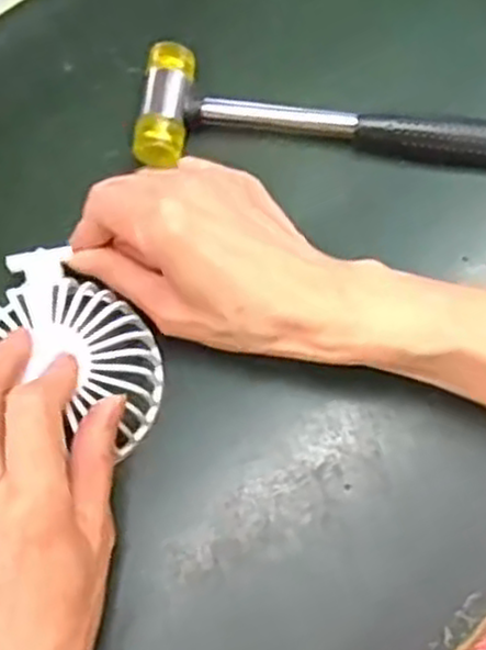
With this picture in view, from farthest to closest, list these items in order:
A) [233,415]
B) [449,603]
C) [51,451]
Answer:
[233,415] > [449,603] > [51,451]

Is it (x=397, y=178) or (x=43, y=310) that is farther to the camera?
(x=397, y=178)

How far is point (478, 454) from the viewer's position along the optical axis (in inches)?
14.41

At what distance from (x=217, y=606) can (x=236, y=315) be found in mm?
128

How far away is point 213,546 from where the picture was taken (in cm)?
36.0

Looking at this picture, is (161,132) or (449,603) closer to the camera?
(449,603)

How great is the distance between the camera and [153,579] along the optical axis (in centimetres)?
35.3

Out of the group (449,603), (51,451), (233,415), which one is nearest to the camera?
(51,451)

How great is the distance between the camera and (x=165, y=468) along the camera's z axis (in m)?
0.373

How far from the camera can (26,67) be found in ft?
1.455

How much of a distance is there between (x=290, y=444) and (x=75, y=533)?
0.110m

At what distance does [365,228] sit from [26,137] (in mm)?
184

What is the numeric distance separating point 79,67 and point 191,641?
11.74 inches

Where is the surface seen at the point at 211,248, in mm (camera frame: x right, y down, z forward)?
(-12, -31, 337)

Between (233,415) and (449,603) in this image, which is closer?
(449,603)

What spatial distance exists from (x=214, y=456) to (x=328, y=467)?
0.176ft

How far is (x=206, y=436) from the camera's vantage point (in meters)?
0.378

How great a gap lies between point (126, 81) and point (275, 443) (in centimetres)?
21.1

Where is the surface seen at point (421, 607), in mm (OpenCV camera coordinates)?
(80, 126, 346)

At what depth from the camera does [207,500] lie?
0.369 metres

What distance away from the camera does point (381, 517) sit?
0.360 metres

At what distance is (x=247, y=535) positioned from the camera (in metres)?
0.361

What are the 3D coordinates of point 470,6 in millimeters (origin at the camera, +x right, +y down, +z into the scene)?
(129, -180, 446)
